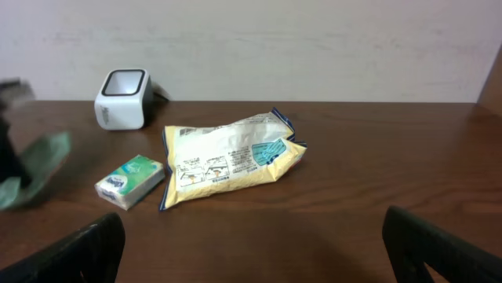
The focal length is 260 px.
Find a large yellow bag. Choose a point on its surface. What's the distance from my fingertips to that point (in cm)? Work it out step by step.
Where the fingertips would meet: at (248, 234), depth ≈ 9.5 cm
Large yellow bag: at (234, 156), depth ≈ 33.2 cm
Ahead = object depth − fingertip depth = 33.2 − 9.5 = 23.7 cm
Right of the fingertips ≈ -1.9 cm
Down from the fingertips ≈ -1.4 cm
Distance = √(ahead² + right² + down²) = √(23.7² + (-1.9)² + (-1.4)²) = 23.8 cm
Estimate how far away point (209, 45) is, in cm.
54.0
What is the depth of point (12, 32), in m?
0.54
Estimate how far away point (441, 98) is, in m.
0.59
